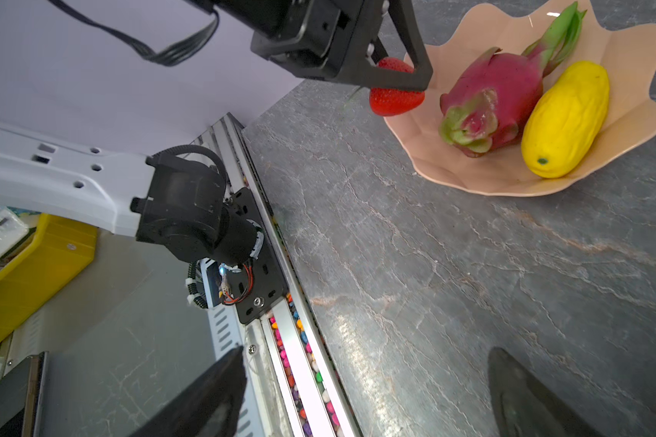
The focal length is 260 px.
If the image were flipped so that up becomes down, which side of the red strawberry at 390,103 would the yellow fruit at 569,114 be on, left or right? Right
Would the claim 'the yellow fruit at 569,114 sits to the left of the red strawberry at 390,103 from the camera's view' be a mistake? Yes
